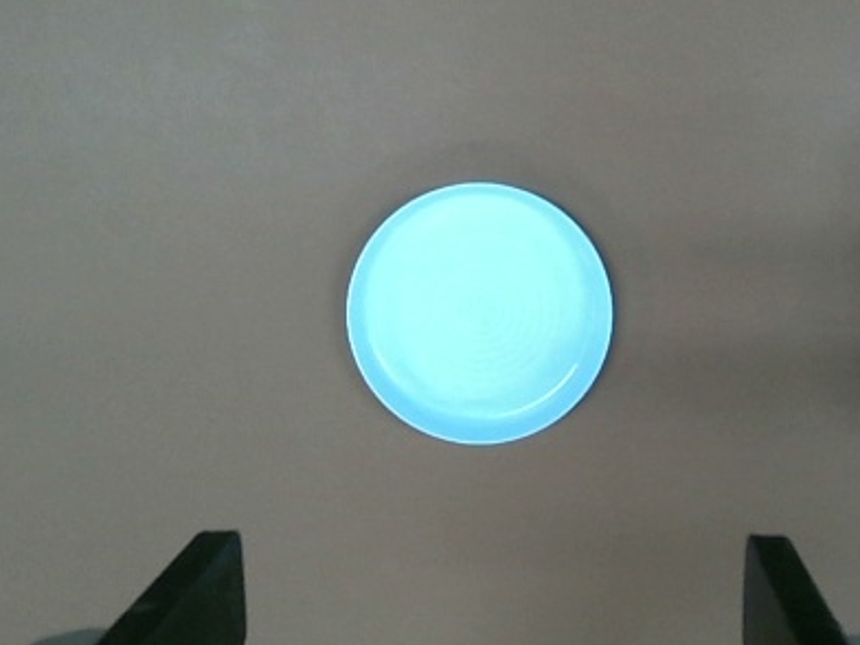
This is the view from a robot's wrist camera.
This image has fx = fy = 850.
The light blue plate at pixel (x=479, y=312) lies roughly 44.8cm from the fingertips.
